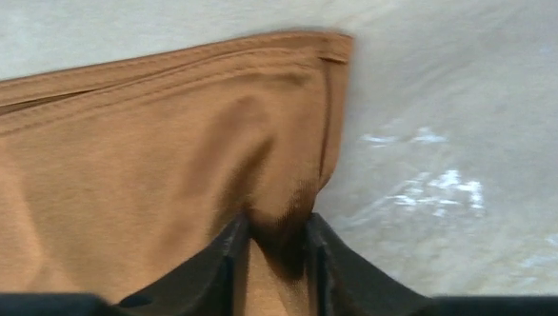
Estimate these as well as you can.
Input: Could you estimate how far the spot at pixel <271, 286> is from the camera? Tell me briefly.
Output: Close to 15.6 cm.
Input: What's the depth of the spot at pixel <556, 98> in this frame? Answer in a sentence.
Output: It's roughly 13.6 cm from the lens.
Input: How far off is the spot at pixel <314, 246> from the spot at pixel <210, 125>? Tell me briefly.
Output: Best guess: 5.3 cm.
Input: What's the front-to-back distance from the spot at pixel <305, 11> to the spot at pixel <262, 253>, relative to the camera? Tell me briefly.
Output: 2.0 cm more distance.
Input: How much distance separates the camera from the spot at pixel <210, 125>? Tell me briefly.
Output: Around 14.0 cm.
